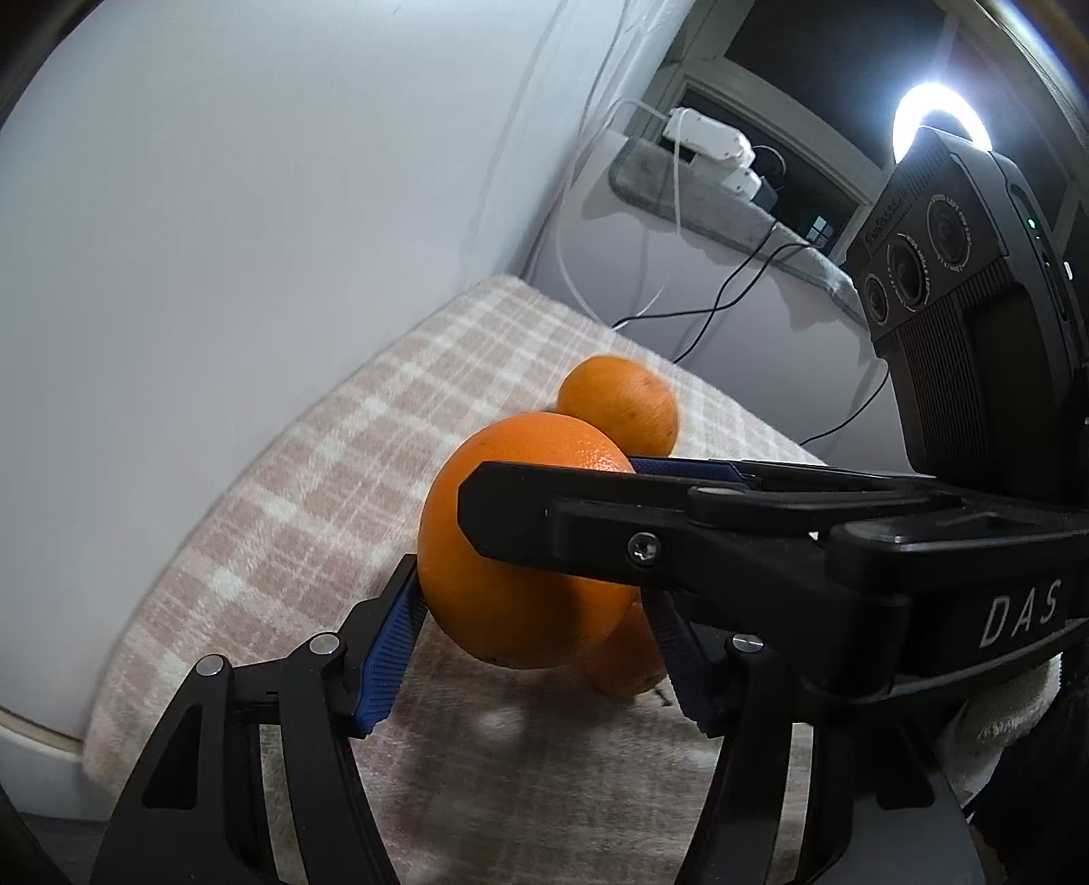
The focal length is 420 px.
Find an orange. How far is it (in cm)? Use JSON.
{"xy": [614, 395], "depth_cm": 20.8}
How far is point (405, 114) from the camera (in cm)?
12.3
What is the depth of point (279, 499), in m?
0.144
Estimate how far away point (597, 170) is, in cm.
42.3
